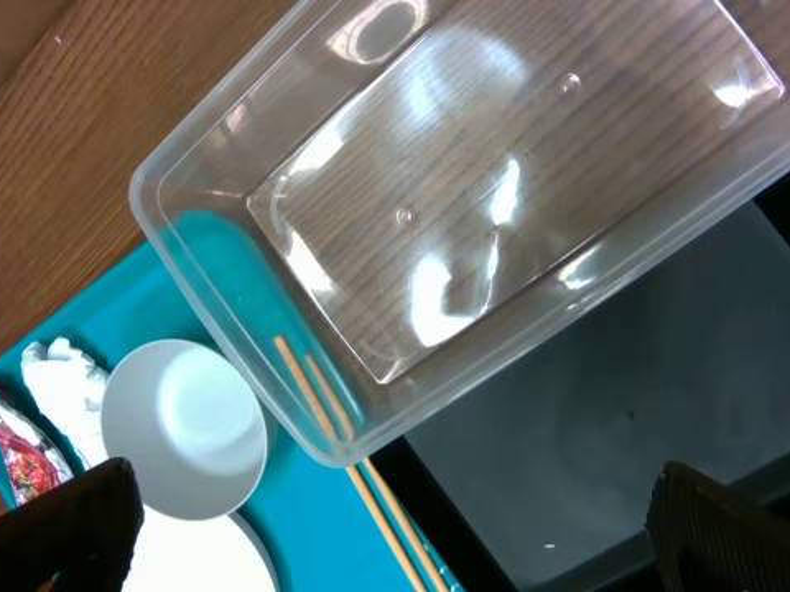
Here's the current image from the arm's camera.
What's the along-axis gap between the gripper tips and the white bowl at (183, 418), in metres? 0.241
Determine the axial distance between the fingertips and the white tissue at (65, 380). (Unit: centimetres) 25.0
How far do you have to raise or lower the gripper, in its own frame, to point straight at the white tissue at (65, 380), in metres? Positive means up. -0.145
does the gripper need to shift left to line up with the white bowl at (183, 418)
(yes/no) yes
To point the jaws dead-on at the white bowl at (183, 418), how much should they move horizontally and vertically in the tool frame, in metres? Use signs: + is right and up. [-0.153, -0.172]
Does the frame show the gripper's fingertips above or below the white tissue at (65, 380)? below
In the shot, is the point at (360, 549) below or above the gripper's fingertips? below
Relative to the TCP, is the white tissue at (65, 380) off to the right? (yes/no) no
